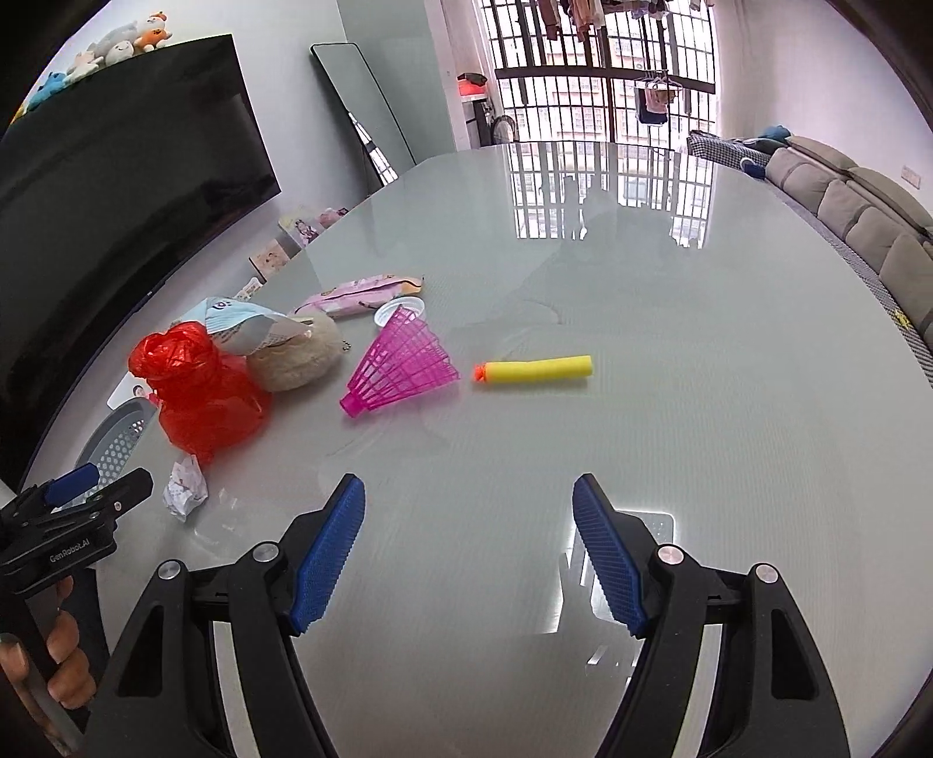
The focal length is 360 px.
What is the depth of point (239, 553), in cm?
16.4
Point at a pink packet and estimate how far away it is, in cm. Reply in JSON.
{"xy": [357, 295], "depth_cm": 28.8}
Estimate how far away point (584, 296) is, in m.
0.26
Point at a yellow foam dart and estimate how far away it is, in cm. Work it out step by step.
Location: (537, 371)
Edges: (473, 375), (592, 366)
Apparent size = sqrt((592 - 473)^2 + (375 - 366)^2) = 119 px
True size ≈ 7.1 cm
Distance = focal length * true size / apparent size = 360 * 7.1 / 119 = 21.5 cm
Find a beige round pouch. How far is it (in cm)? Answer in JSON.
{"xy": [298, 357], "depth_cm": 21.4}
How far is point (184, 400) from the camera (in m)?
0.17
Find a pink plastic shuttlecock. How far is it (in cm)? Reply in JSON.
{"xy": [403, 365], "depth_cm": 20.2}
